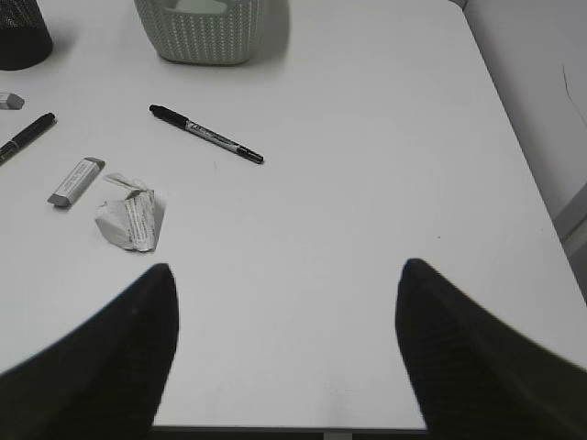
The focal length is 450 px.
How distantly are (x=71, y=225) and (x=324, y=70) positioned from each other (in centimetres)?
33.0

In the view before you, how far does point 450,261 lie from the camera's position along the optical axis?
1.287 feet

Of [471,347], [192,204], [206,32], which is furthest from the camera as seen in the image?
[206,32]

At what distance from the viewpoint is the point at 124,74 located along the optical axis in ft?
1.703

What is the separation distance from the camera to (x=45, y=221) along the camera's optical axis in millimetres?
393

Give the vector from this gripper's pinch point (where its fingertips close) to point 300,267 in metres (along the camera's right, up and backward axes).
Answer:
(0.006, -0.029, -0.259)

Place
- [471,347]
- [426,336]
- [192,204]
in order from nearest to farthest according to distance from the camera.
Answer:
1. [471,347]
2. [426,336]
3. [192,204]

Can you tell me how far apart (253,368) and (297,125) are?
26.0 centimetres

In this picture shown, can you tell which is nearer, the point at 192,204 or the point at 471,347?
the point at 471,347

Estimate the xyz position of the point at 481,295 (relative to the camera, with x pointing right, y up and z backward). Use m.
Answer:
(0.155, -0.077, -0.375)

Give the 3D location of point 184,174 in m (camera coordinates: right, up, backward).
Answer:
(-0.106, 0.027, -0.435)

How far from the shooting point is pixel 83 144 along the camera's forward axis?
0.451 metres

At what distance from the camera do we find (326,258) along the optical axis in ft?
1.270

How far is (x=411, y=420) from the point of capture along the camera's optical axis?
0.314 meters

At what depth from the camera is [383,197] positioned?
0.432m

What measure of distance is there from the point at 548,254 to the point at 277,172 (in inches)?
10.11

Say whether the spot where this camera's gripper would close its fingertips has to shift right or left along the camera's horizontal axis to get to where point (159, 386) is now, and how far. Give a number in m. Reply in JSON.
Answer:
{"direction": "left", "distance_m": 0.030}

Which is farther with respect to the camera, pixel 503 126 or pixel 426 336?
pixel 503 126

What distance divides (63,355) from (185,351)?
0.272 meters

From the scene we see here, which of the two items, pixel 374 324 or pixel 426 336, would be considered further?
pixel 374 324

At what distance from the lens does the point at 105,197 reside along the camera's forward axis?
0.413 meters

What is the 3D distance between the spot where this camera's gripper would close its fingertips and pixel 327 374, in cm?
23.2

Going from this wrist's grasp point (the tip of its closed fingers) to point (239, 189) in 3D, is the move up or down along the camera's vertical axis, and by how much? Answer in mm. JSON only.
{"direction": "up", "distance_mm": 38}

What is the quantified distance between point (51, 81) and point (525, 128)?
1.764ft

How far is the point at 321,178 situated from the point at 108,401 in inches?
14.67

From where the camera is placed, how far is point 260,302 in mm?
359

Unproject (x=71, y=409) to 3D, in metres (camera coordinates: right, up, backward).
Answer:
(-0.032, -0.029, -0.065)
